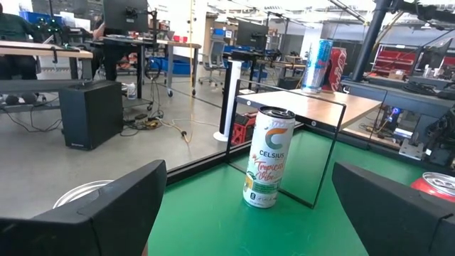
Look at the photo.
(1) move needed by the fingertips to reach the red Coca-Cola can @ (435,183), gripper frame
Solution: Roughly 31.8 cm right, 14.9 cm down and 21.7 cm forward.
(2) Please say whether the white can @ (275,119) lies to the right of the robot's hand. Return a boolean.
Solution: true
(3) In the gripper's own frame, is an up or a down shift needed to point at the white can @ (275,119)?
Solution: In the end effector's frame, the vertical direction toward the white can @ (275,119) is down.
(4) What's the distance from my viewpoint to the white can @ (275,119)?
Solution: Depth: 31.3 cm.
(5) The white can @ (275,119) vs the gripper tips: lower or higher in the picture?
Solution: In the picture, the white can @ (275,119) appears higher than the gripper tips.
